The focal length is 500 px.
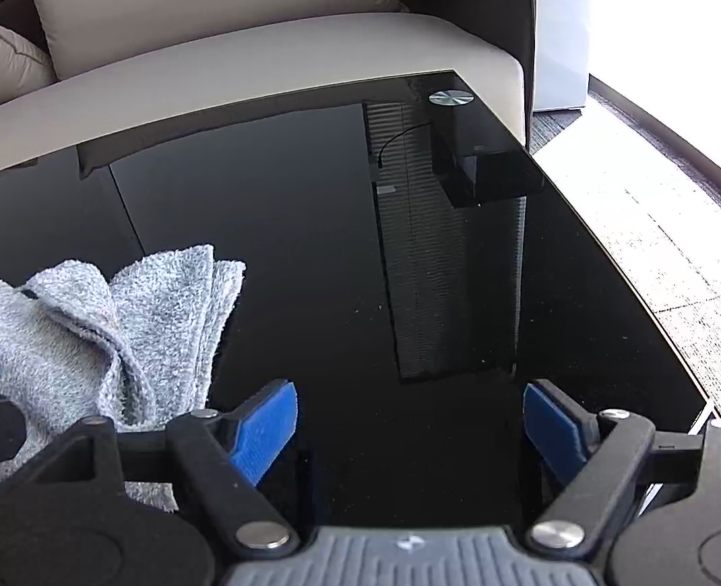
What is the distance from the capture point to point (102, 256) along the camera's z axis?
0.29m

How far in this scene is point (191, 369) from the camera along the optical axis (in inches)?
7.52

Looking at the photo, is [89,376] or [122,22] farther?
[122,22]

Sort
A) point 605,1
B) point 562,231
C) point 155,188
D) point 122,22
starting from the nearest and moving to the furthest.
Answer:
point 562,231, point 155,188, point 122,22, point 605,1

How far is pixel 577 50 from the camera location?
51.40 inches

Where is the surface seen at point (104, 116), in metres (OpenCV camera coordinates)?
(-0.396, -0.260, 0.655)

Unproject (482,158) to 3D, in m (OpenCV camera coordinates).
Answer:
(0.080, -0.090, 0.320)

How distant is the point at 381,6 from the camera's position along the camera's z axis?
3.481 feet

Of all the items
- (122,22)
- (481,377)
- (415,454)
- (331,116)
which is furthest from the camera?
(122,22)

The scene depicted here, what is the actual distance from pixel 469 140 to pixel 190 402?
0.879 feet

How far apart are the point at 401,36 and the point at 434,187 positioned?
61.9cm

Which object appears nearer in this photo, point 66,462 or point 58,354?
point 66,462

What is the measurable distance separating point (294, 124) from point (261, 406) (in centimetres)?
33.7

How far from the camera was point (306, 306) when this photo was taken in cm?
23.2

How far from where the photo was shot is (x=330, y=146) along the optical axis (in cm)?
35.8

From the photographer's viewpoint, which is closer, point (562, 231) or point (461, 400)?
point (461, 400)

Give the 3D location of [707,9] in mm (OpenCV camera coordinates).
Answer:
(766, -643, 789)

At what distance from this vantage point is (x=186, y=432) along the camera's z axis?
0.285 ft

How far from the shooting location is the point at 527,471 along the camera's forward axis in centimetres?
15.5

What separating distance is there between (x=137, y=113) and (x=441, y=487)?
0.67 metres

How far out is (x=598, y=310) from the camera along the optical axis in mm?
205

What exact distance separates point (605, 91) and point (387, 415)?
170.8cm

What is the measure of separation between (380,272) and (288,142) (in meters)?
0.18
